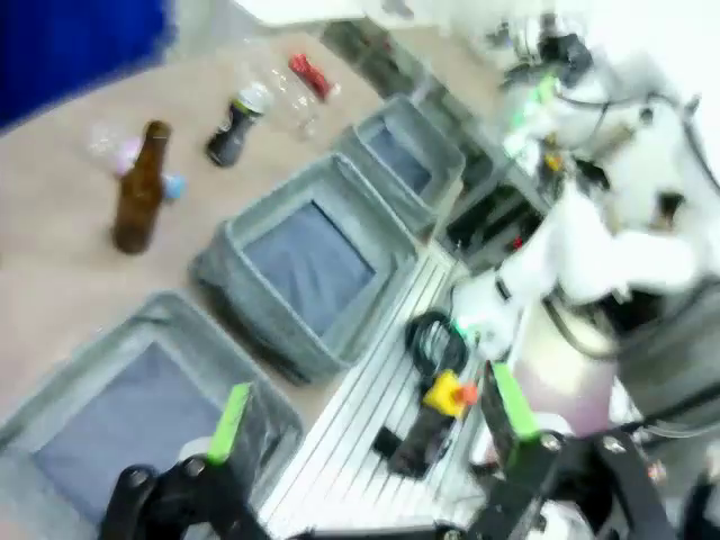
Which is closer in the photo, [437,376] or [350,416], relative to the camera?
[350,416]

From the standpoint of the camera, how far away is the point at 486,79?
6.610ft

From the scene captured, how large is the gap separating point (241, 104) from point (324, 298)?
0.980ft

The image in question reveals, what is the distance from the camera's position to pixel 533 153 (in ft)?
5.984

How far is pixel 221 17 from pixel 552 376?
1825mm

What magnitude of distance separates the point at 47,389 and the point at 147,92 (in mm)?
497

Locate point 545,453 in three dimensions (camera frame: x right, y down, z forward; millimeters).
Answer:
(46, 45, 89)

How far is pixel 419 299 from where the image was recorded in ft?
3.060

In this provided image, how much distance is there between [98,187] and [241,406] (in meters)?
0.483

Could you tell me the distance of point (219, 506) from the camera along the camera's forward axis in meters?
0.076

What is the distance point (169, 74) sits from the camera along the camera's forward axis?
608mm

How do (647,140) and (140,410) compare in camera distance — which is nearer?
(140,410)

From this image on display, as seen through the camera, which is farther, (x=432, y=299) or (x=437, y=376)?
(x=432, y=299)

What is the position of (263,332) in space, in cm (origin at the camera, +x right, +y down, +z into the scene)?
(-11.1, 6.4, 45.6)

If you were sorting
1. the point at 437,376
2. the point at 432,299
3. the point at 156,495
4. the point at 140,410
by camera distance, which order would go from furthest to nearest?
the point at 432,299, the point at 437,376, the point at 140,410, the point at 156,495

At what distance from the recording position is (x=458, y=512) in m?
0.708

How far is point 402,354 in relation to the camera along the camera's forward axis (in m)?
0.830

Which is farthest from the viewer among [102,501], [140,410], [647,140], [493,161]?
[647,140]

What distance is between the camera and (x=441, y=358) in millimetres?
869

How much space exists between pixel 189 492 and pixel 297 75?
895mm

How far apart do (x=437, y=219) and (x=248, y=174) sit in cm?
35.4

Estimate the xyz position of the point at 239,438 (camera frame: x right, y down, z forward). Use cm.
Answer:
(-3.5, 4.7, 10.9)

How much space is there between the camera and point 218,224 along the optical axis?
54.7cm
